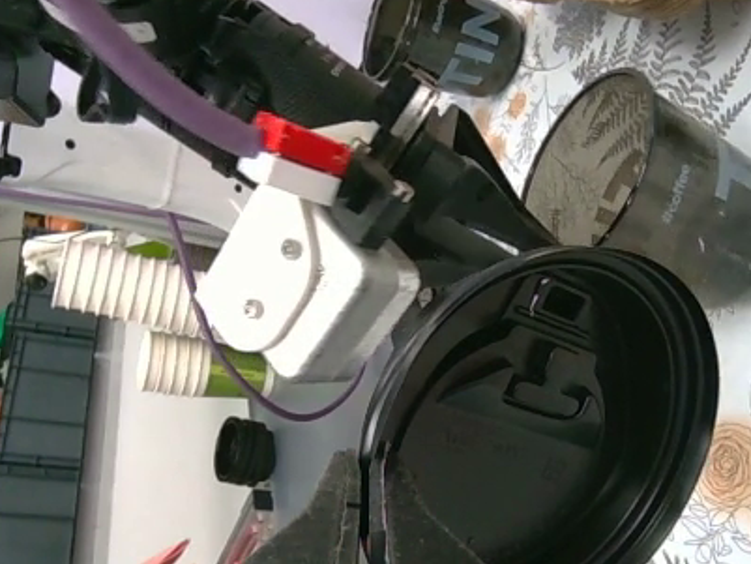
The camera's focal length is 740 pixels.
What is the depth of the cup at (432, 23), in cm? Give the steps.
Actual size ≈ 11.4 cm
Edge pixels: (372, 12), (523, 42)
Size in the image = √((523 - 372)² + (42 - 12)²) = 154 px
Depth = focal length × actual size / size in the image = 740 × 11.4 / 154 = 54.8 cm
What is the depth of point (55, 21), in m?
0.225
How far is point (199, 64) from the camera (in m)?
0.233
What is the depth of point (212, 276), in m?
0.198
